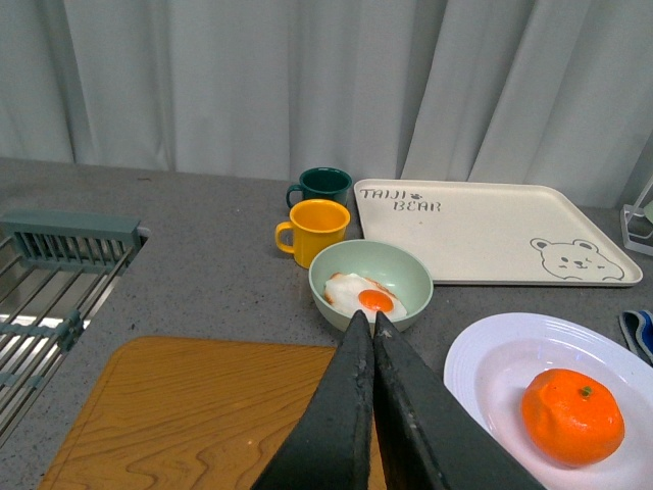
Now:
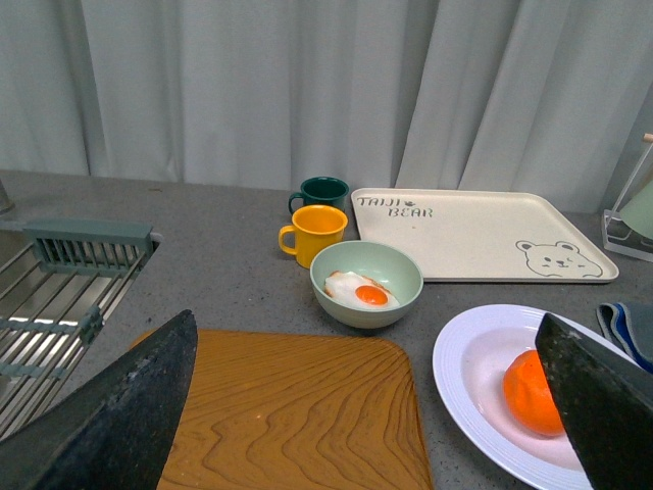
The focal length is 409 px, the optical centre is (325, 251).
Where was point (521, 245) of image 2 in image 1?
[536, 243]
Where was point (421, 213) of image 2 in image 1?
[429, 207]
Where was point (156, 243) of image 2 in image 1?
[144, 238]
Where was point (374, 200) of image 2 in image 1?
[379, 192]
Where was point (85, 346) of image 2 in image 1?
[63, 354]
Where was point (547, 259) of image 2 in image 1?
[564, 259]
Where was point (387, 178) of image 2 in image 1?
[392, 168]
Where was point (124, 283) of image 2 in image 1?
[110, 280]
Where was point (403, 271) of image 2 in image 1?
[410, 273]
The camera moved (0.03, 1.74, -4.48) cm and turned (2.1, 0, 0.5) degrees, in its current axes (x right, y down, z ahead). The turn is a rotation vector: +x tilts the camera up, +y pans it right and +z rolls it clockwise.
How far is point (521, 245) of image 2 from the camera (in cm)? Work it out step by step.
In image 1: (536, 243)
Lens distortion: small
Corrected for the turn = (536, 243) rotated by (-2.1, 0, -0.5) degrees = (536, 256)
Shift in x = 536 − 521 = 15 px
Pixels from centre = 536 − 325 = 211 px
Depth = (focal length × move right − pixels from centre × move ahead) / shift = (409 × 0.03 − 211 × (-4.48)) / 15 = (12.27 − (-945.28)) / 15 = 957.55 / 15 = 63.8 cm
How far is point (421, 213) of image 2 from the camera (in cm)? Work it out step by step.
In image 1: (429, 207)
Lens distortion: small
Corrected for the turn = (429, 207) rotated by (-2.1, 0, -0.5) degrees = (428, 221)
Shift in y = 221 − 213 = 8 px, too small to triangulate
Depth ≈ 71.4 cm
